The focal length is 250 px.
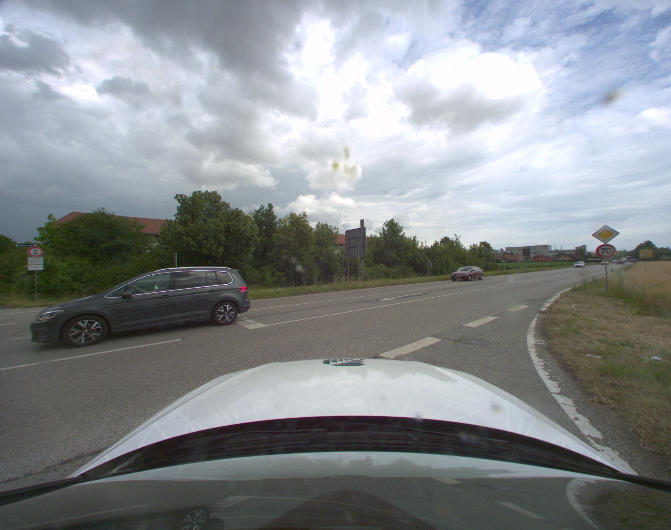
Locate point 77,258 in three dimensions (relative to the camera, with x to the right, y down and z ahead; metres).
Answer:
(-20.68, -0.42, 19.72)

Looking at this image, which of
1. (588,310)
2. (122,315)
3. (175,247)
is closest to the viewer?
(122,315)

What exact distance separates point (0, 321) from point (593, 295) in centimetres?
2347

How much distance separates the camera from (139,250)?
24075 millimetres

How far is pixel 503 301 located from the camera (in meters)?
9.96

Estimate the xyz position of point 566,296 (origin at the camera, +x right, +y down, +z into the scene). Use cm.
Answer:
(923, 134, 1024)

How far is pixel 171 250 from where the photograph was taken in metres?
18.5

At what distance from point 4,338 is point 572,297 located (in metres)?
18.3

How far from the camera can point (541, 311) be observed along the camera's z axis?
7.78 meters

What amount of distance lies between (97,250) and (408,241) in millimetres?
34712

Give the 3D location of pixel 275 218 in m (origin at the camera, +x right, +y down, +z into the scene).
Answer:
(-7.72, -5.30, 30.10)

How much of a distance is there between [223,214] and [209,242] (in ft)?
10.3

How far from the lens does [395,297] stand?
12.5 m

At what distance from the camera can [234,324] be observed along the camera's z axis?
724cm

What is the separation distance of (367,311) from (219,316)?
460 cm

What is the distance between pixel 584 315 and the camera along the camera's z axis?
686cm

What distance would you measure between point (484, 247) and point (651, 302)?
52.4 meters

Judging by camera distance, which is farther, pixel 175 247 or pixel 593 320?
pixel 175 247

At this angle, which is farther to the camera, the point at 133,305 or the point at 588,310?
the point at 588,310

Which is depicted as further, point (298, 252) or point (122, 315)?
point (298, 252)

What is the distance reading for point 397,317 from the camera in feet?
24.3

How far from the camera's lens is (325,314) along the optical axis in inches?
326

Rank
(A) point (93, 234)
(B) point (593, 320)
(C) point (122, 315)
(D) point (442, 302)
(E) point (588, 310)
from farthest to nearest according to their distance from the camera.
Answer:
(A) point (93, 234) > (D) point (442, 302) > (E) point (588, 310) > (B) point (593, 320) > (C) point (122, 315)
